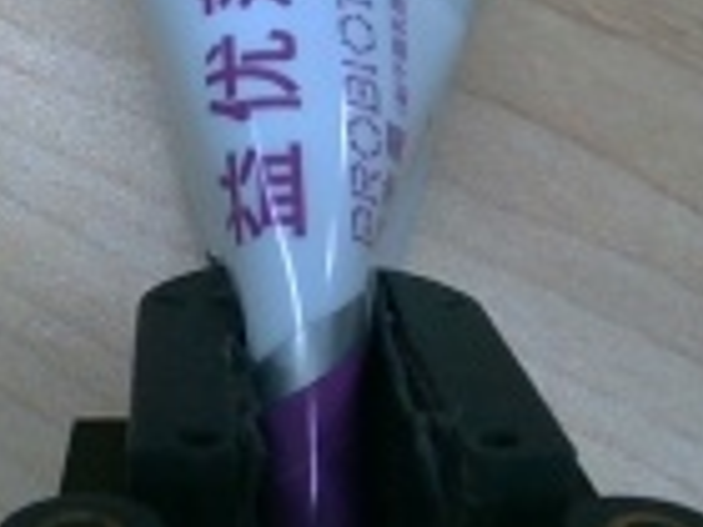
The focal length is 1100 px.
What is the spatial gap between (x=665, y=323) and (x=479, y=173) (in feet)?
0.086

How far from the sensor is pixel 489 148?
0.127 m

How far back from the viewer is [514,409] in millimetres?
80

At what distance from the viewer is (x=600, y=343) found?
0.409ft

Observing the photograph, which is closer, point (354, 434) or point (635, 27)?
point (354, 434)

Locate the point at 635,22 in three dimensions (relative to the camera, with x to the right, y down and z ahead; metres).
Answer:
(0.032, -0.028, 0.131)

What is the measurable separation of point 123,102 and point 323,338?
48 mm

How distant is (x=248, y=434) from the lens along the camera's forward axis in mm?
78

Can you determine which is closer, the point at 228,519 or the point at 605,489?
the point at 228,519

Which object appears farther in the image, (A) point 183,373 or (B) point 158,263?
(B) point 158,263

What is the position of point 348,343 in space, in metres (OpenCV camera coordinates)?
(0.000, 0.007, 0.090)

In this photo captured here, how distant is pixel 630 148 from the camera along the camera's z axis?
0.423ft

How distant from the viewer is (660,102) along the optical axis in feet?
0.427

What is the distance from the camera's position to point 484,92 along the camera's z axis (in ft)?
0.420

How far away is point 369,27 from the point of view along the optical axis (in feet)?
0.298

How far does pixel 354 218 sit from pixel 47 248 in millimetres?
45

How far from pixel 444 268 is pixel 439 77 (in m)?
0.033

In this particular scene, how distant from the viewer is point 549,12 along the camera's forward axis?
0.130 metres

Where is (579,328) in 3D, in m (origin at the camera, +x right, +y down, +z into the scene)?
(0.025, 0.007, 0.125)

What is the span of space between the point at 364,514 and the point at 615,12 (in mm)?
71
